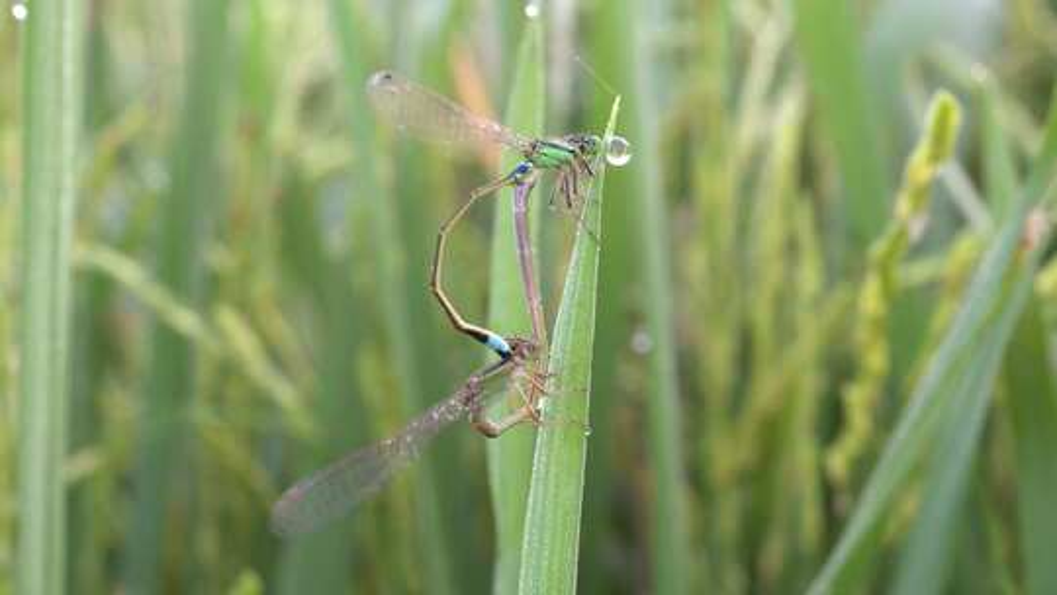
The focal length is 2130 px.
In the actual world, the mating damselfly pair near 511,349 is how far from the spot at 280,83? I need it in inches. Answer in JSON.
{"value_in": 2.9}
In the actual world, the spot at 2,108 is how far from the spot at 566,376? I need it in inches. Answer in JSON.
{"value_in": 4.0}
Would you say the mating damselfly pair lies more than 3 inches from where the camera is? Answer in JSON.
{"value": true}
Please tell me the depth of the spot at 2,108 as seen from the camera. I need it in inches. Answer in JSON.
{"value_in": 8.0}
